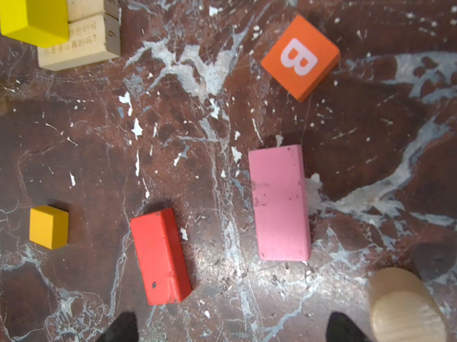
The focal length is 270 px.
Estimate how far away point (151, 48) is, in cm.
19.6
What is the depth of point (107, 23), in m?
0.20
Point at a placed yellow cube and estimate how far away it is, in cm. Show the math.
Location: (47, 217)
Edges: (29, 226), (67, 228)
Span in the image = √((67 - 29)² + (228 - 226)²) = 38 px
Actual span ≈ 3.4 cm
Distance = focal length × actual span / span in the image = 270 × 3.4 / 38 = 24.2 cm
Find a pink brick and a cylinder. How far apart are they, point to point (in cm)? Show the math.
Pink brick: at (277, 176), depth ≈ 15.1 cm
Cylinder: at (408, 324), depth ≈ 11.8 cm
Offset across the image ≈ 7.9 cm
Depth offset = 15.1 - 11.8 = 3.3 cm
Total distance = √(offset across the image² + depth offset²) = √(7.9² + 3.3²) = 8.6 cm
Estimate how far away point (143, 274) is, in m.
0.20
